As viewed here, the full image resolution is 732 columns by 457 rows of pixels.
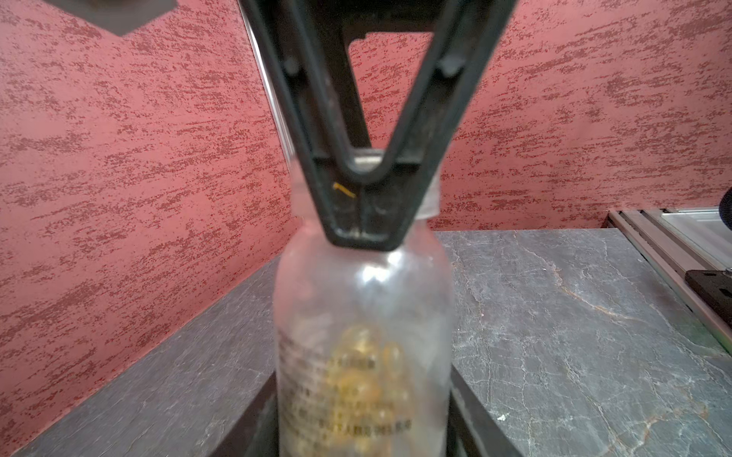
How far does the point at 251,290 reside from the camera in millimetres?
545

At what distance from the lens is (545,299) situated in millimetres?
343

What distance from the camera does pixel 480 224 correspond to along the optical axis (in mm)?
623

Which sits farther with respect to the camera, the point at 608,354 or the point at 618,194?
the point at 618,194

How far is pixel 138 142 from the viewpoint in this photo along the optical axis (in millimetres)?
442

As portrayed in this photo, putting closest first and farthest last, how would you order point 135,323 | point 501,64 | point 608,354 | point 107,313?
point 608,354
point 107,313
point 135,323
point 501,64

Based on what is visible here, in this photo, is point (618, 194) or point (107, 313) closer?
point (107, 313)

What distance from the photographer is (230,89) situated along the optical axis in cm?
60.0

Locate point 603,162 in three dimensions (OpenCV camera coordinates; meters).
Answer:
(0.451, -0.113, 0.483)

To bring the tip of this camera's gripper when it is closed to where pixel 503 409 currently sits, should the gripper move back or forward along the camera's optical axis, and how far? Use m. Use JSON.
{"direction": "forward", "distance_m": 0.143}

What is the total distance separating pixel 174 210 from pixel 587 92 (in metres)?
0.78

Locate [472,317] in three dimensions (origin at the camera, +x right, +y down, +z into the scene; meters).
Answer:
(0.147, 0.113, 0.345)

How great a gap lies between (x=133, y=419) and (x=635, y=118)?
860mm

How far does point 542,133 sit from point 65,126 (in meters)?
0.79

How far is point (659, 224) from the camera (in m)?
0.43

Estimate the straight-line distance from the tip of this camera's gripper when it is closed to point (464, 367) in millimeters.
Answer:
237

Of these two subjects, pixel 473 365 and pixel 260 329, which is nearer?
pixel 473 365

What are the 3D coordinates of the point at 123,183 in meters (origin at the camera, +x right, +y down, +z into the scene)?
(-0.395, -0.067, 0.424)

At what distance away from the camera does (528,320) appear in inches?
12.62

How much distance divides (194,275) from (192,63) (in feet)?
1.32

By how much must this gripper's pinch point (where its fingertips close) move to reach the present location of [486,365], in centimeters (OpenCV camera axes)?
(13.5, 9.0, 18.6)

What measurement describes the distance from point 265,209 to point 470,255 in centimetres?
51.2

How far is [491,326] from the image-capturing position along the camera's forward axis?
0.32 meters

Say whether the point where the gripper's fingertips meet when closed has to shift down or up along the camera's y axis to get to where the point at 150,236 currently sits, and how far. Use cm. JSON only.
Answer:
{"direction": "up", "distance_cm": 3.5}

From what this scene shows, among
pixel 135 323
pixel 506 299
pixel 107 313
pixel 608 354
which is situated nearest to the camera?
pixel 608 354

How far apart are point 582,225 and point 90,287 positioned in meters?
0.89

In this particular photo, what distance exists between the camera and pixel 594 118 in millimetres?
465
